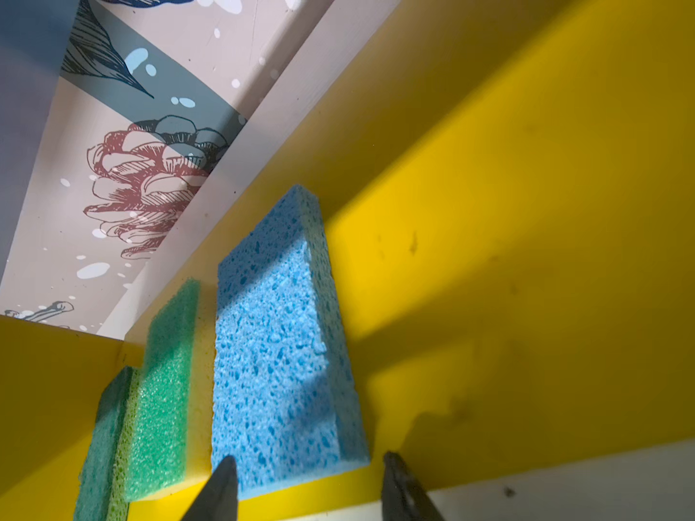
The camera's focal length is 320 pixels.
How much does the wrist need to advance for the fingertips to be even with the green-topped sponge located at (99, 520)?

6.7 cm.

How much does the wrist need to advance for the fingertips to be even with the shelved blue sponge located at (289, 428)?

1.6 cm.

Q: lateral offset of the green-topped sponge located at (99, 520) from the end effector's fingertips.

14.5 cm left.

